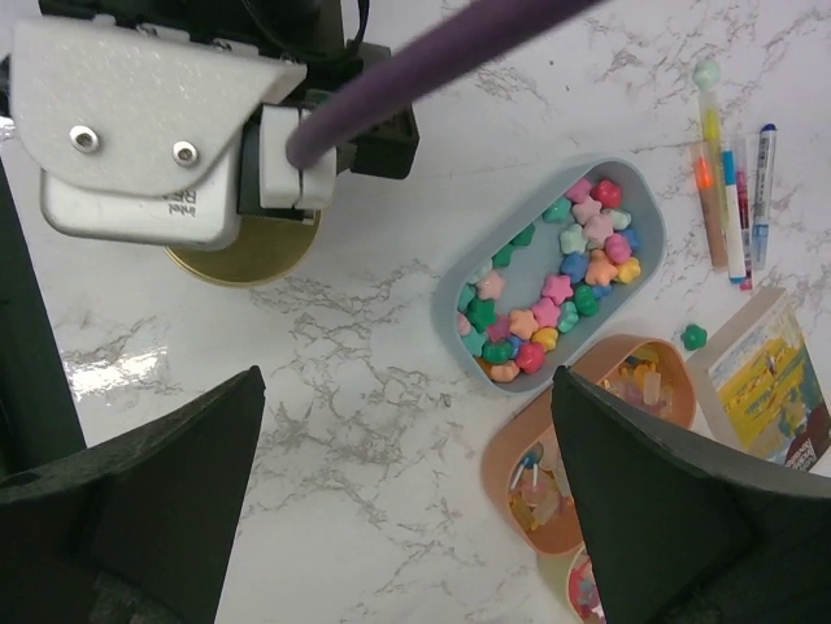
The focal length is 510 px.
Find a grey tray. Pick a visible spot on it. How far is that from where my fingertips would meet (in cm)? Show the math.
Where the fingertips would meet: at (406, 384), depth ≈ 14.9 cm
Grey tray: at (540, 259), depth ≈ 38.9 cm
Ahead = object depth − fingertip depth = 38.9 − 14.9 = 24.0 cm
Right of the fingertips ≈ 10.0 cm
Down from the fingertips ≈ -6.2 cm
Total distance = √(ahead² + right² + down²) = √(24.0² + 10.0² + (-6.2)²) = 26.7 cm
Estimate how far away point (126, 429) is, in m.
0.301
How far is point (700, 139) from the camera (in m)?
0.447
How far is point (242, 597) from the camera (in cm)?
33.7
